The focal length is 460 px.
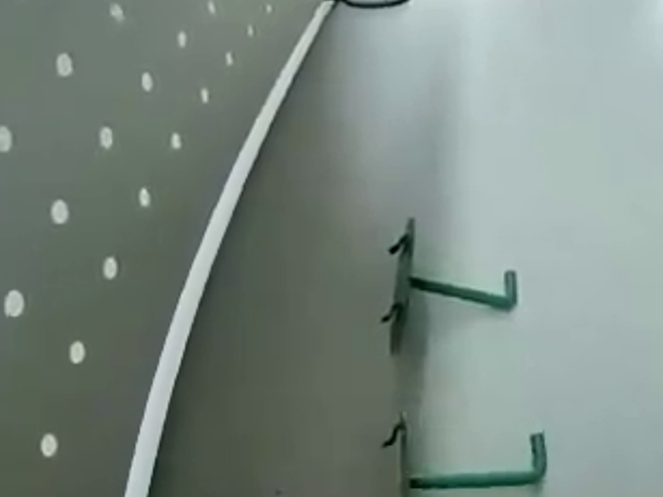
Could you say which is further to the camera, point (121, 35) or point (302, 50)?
point (302, 50)

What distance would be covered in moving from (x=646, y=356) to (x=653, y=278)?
3.4cm

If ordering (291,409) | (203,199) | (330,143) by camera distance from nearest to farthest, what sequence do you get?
1. (291,409)
2. (203,199)
3. (330,143)

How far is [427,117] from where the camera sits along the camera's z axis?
21.1 cm

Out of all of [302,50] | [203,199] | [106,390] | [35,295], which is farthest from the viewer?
[302,50]

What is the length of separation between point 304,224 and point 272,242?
15 millimetres

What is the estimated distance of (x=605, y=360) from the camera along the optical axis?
0.424 ft

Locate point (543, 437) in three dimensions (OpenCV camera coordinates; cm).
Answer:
(6.4, 5.7, 11.9)

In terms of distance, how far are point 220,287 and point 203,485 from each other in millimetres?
74

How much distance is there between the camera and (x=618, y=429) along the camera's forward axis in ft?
0.378

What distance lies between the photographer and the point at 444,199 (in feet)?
0.590

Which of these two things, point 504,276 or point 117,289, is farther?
point 504,276

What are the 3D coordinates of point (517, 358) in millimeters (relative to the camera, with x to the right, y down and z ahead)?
(60, 35, 136)

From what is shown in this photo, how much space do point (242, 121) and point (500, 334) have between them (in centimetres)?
14.2

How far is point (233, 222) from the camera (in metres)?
0.190

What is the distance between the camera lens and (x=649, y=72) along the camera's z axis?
8.69 inches

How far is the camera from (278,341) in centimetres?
15.5

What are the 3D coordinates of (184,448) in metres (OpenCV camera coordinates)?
(-0.051, 0.065, 0.137)

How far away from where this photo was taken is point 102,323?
0.387 ft

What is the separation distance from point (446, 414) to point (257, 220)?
4.25 inches

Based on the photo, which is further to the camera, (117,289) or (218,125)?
(218,125)

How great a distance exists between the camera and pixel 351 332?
0.499 feet

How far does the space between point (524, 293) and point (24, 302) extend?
15.3cm
